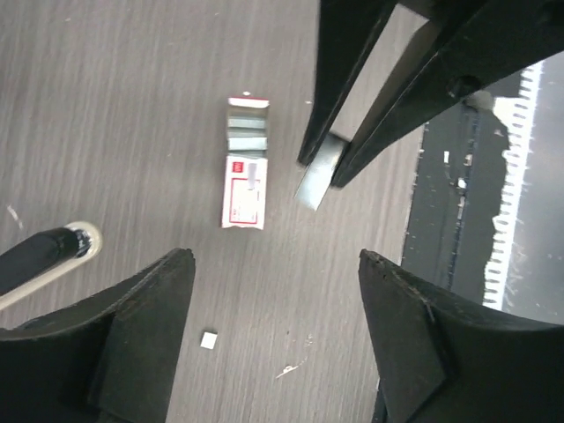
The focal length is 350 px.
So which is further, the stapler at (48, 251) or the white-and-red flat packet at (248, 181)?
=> The white-and-red flat packet
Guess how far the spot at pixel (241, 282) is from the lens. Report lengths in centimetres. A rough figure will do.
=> 34 centimeters
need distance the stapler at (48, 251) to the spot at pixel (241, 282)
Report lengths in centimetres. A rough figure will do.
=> 16 centimeters
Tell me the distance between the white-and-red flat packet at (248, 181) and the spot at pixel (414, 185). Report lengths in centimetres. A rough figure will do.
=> 18 centimeters
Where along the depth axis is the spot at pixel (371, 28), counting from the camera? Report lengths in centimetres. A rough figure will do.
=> 10 centimeters
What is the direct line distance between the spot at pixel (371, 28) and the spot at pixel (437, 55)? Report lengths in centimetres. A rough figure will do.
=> 2 centimeters
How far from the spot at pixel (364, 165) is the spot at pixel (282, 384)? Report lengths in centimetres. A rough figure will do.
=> 28 centimeters
